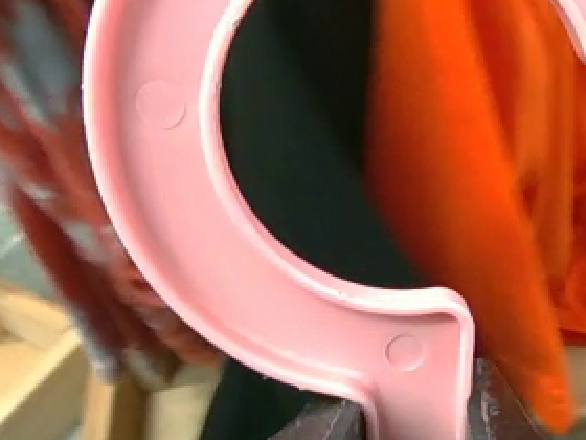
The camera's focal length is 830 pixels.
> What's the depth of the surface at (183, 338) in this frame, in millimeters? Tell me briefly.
In camera coordinates, the surface at (183, 338) has a depth of 496 mm.
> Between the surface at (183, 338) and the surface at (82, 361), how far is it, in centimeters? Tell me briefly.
The surface at (82, 361) and the surface at (183, 338) sit about 10.2 cm from each other.
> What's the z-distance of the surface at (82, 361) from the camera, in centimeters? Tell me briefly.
Along the camera's viewing axis, the surface at (82, 361) is 56.4 cm out.
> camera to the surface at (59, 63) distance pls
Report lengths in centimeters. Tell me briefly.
From the lens, the surface at (59, 63) is about 32.3 cm away.
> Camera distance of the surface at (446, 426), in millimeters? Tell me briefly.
The distance between the lens and the surface at (446, 426) is 116 mm.
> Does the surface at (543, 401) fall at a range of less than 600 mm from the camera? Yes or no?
yes
